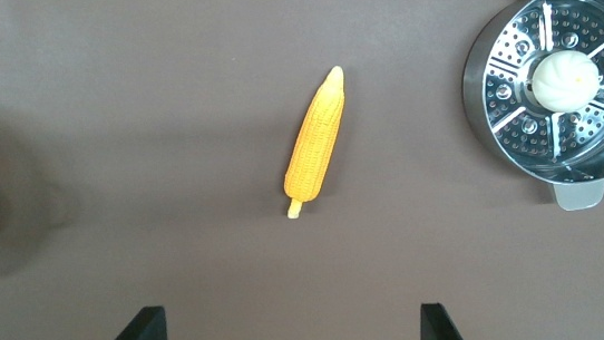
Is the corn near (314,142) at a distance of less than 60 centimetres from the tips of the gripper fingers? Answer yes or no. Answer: yes
